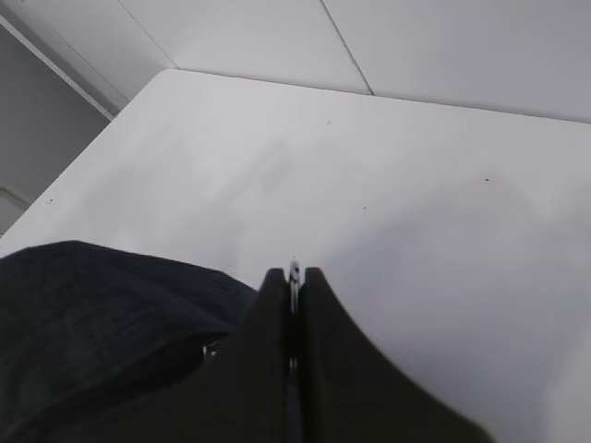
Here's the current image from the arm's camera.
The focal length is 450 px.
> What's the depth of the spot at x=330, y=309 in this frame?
9.6 centimeters
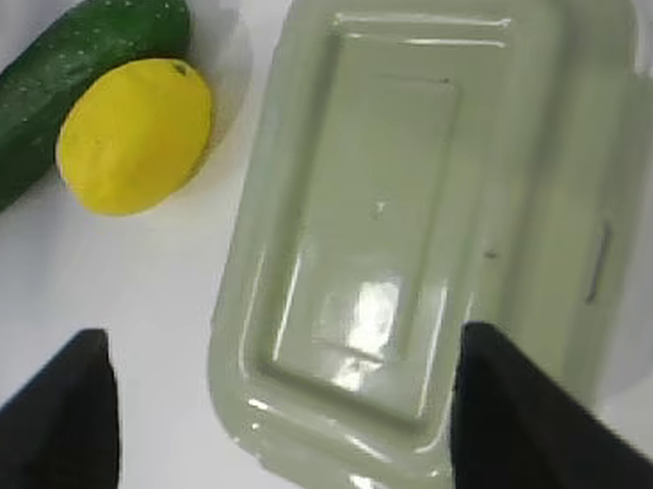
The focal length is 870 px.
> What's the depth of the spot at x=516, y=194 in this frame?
20.0 centimeters
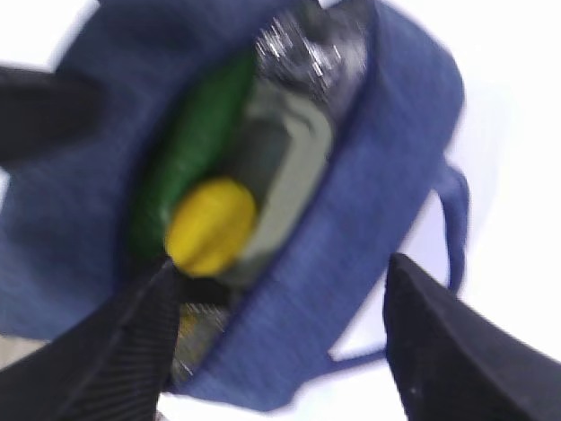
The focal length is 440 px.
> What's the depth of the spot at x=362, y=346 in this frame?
36.0 centimeters
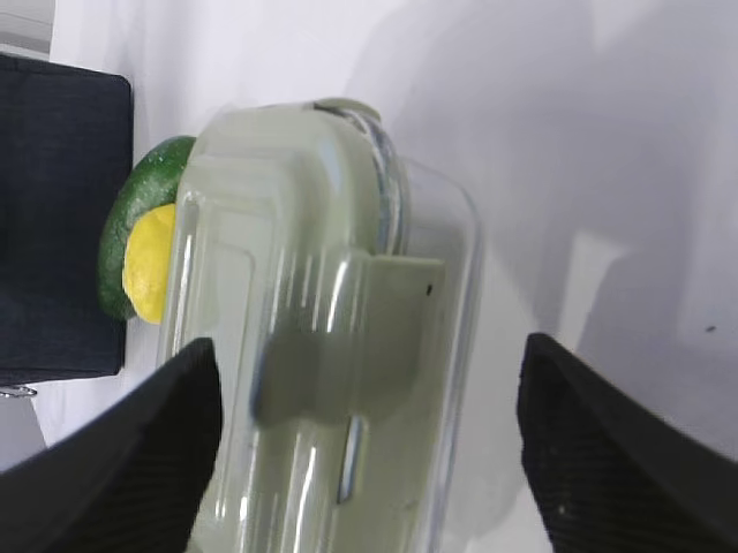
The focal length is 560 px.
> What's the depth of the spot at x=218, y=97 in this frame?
32.4 centimeters
